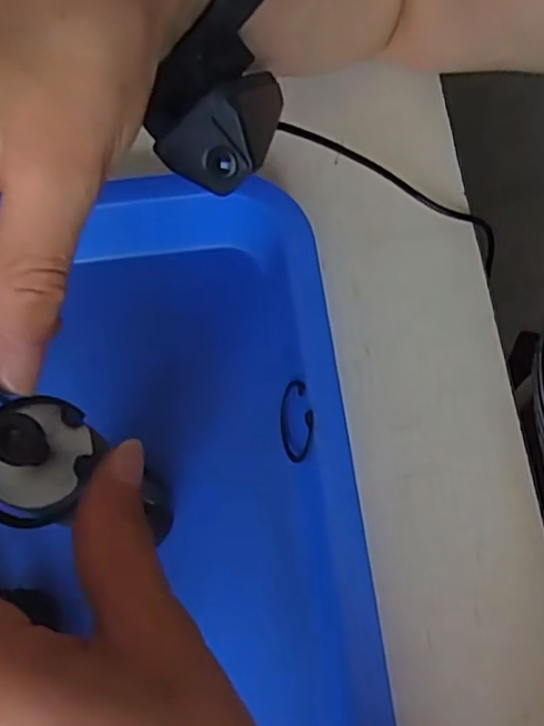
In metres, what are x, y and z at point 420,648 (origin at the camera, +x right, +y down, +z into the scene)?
(0.064, 0.123, 0.283)

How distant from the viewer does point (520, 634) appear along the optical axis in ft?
0.919

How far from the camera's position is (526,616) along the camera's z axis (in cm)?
28.1

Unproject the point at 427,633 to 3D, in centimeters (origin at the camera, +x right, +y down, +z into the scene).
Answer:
(6.8, 11.7, 28.5)

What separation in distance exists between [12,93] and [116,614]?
0.386 feet

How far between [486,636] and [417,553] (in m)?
0.044

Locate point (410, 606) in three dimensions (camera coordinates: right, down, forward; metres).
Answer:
(0.061, 0.107, 0.289)

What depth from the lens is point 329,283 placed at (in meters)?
0.343

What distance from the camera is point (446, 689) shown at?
0.277 m

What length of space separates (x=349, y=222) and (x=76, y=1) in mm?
214

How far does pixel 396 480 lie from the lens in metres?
0.304

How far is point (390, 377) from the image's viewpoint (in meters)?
0.324

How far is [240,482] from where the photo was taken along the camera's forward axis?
302 millimetres

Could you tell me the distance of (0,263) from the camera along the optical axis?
0.538ft

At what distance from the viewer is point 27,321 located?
0.552ft

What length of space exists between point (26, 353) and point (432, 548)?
7.92 inches
